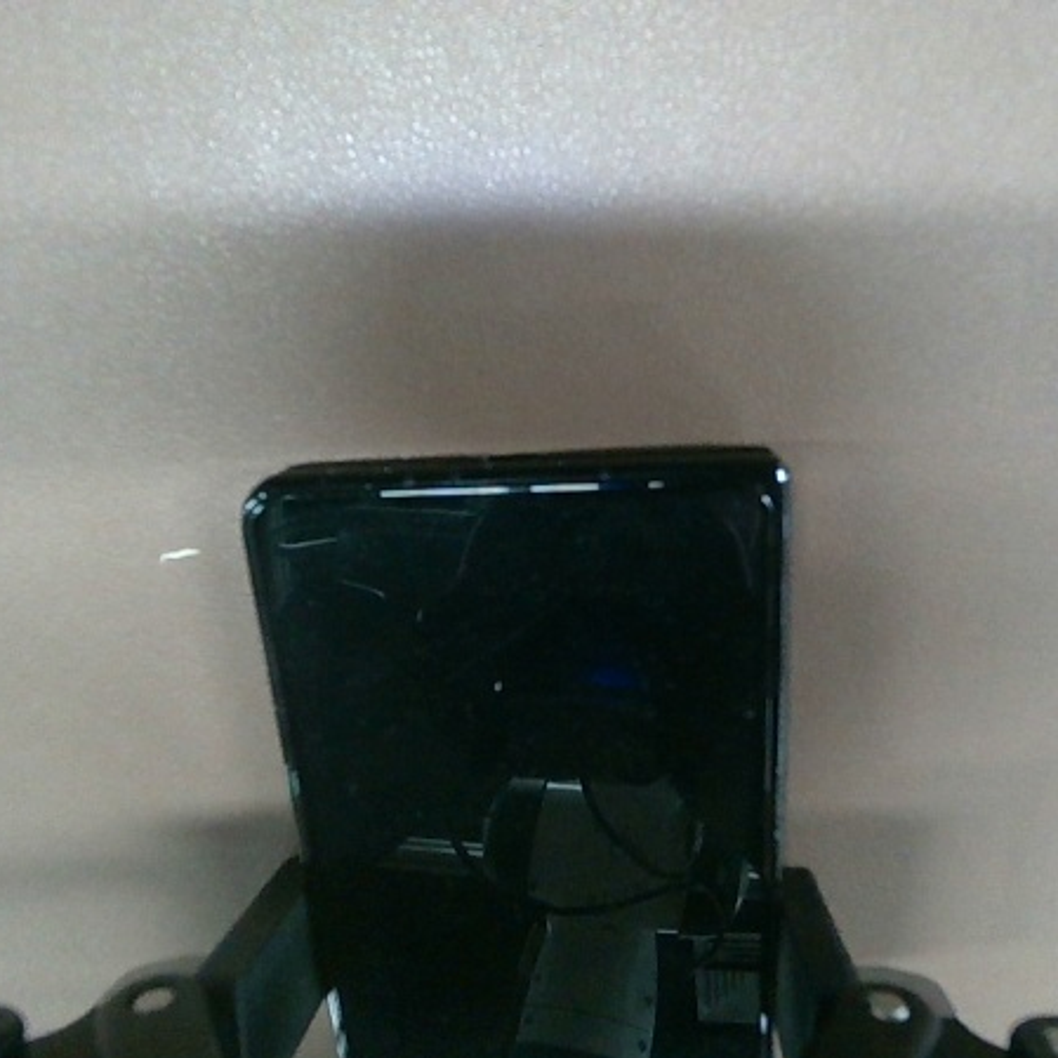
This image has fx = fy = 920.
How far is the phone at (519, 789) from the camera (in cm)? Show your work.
Real span ~ 6.8 cm
Endpoints: (291, 789), (781, 789)
Span in the image = 781 - 291 = 490 px
Distance = focal length * real span / span in the image = 920 * 6.8 / 490 = 12.8 cm
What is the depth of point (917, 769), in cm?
14.2
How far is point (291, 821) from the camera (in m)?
0.14
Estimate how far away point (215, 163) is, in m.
0.11
